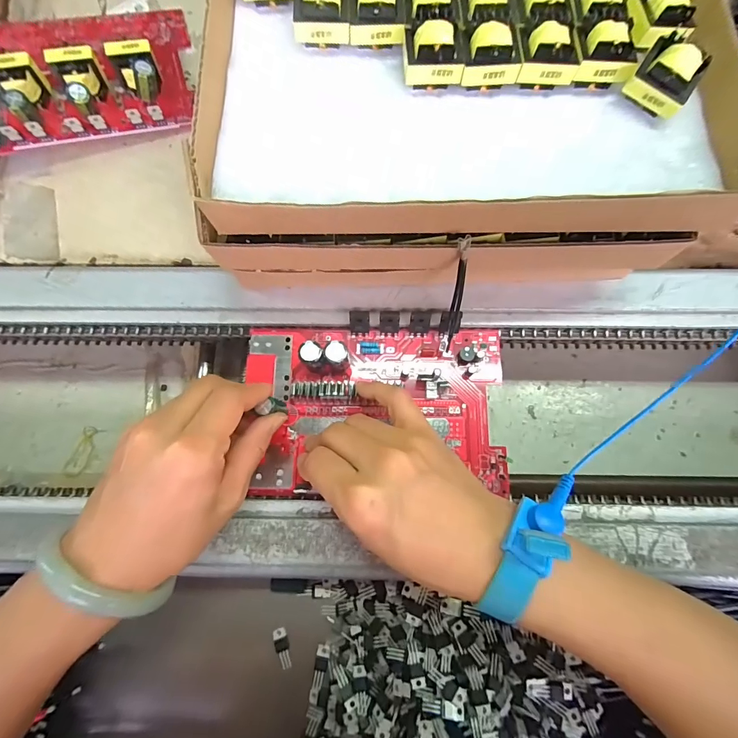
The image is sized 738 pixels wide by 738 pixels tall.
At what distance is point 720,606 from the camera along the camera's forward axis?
29.6 centimetres

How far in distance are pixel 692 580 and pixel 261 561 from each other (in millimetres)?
290

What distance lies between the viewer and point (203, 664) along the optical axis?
0.34 meters

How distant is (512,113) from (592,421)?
296mm

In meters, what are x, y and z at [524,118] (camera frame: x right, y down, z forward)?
(0.100, -0.160, 0.250)

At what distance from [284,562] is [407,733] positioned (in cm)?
14.2

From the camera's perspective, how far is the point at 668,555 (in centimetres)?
26.4

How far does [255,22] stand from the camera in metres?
0.26

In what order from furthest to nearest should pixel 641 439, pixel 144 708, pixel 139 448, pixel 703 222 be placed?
pixel 641 439, pixel 144 708, pixel 703 222, pixel 139 448

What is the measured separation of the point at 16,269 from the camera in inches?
12.74

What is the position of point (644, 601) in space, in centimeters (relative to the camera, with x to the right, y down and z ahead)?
(14.5, 12.3, 20.7)

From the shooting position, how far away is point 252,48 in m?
0.25

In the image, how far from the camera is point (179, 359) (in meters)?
0.42

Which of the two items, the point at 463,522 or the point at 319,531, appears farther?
the point at 319,531

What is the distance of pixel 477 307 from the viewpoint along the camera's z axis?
0.31 meters

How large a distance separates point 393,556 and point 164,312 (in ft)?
0.84

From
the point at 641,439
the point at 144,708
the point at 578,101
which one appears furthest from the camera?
the point at 641,439

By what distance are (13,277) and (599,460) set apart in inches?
21.72

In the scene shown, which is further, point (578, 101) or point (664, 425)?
point (664, 425)

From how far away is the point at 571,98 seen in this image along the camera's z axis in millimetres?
253

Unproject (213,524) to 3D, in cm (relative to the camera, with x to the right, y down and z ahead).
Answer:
(-8.6, 8.6, 21.6)

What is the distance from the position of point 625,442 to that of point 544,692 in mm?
239

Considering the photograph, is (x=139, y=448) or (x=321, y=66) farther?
(x=321, y=66)
